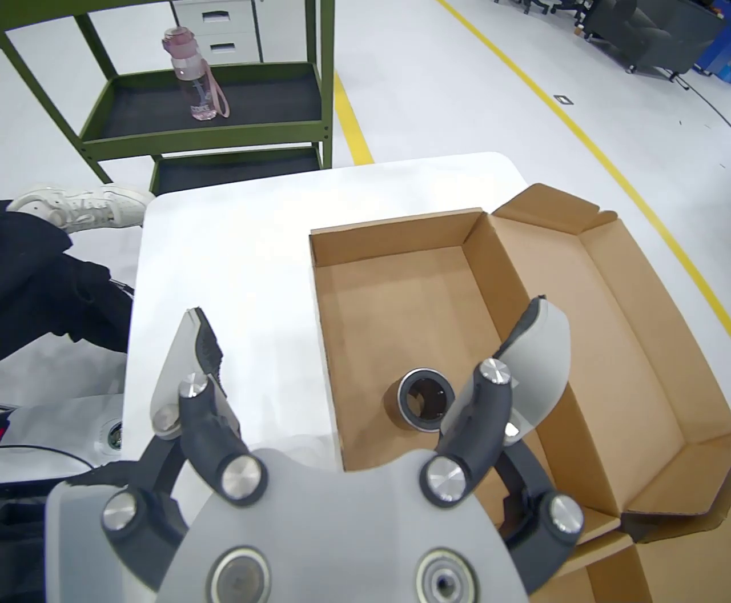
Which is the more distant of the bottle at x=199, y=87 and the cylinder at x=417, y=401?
bottle

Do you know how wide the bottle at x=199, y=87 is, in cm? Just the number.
8.6

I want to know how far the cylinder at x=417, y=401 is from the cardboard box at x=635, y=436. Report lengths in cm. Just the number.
21.1

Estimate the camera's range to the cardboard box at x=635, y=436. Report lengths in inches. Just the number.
9.2

